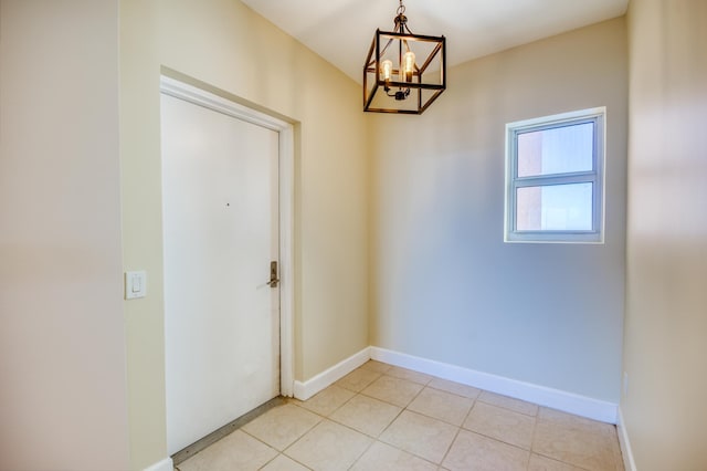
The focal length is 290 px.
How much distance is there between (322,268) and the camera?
2.57 meters

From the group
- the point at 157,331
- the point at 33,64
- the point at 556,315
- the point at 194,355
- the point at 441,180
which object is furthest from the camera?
the point at 441,180

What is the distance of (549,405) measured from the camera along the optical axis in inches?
88.7

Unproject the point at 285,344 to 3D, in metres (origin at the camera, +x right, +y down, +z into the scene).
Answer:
(-0.55, 0.89, 2.40)

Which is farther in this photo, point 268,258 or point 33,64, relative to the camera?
point 268,258

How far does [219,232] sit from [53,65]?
123 cm

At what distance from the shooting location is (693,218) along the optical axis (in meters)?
0.96

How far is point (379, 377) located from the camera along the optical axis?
2.77 m

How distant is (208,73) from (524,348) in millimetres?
2967

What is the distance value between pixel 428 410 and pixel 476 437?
384 millimetres

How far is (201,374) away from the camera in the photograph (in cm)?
190

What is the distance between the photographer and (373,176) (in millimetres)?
3104

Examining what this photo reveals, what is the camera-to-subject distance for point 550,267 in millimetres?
2244

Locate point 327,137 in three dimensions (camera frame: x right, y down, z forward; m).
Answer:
(-0.23, -0.86, 2.60)

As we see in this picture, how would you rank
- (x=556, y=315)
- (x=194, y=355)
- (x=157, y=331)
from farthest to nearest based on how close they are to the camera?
(x=556, y=315)
(x=194, y=355)
(x=157, y=331)

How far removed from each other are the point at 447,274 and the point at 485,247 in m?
0.41

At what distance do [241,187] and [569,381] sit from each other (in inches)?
110

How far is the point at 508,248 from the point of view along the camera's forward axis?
241cm

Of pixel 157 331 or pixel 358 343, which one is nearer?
pixel 157 331

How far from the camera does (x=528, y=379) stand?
235 cm

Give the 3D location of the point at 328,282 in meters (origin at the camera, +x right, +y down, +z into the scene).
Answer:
(-0.22, 0.42, 2.65)

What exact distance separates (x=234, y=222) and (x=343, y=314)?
4.42 ft

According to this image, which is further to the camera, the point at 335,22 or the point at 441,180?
the point at 441,180
